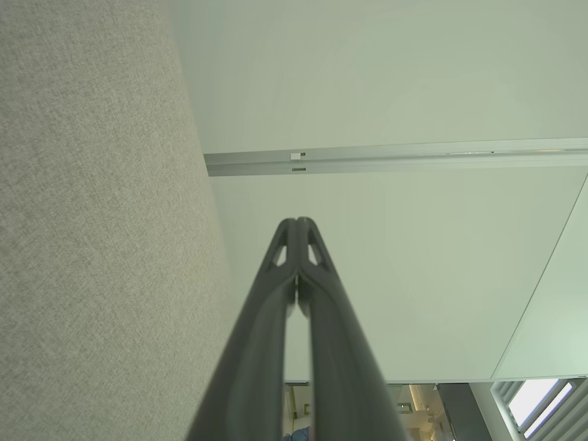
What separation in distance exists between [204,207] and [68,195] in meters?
0.218

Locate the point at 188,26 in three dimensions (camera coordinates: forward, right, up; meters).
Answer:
(0.579, -0.213, 0.396)

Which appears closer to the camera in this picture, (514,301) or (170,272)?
(170,272)

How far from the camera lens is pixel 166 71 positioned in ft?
0.949

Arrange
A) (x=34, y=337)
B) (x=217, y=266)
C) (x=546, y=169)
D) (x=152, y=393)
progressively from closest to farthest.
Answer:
(x=34, y=337)
(x=152, y=393)
(x=217, y=266)
(x=546, y=169)

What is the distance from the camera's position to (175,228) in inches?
11.92

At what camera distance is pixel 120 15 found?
21.5cm

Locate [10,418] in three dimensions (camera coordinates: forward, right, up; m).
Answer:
(0.139, -0.141, -0.100)

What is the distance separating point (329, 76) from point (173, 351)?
57.7cm

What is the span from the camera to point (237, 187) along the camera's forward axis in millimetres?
799

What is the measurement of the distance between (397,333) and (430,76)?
0.838 metres

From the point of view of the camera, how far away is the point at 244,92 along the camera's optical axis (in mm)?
647

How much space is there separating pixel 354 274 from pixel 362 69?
0.580 m

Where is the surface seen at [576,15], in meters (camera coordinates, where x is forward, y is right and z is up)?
(0.538, 0.546, 0.395)

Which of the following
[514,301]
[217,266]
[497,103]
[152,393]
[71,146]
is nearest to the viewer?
[71,146]

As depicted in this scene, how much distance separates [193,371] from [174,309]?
93 millimetres

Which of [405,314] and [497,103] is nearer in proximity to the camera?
[497,103]

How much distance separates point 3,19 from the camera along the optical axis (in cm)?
12.9

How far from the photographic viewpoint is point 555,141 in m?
0.671

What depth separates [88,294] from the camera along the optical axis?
188mm

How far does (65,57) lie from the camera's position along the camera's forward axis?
6.53 inches

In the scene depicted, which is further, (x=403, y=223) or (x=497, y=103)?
(x=403, y=223)

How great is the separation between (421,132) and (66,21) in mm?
671
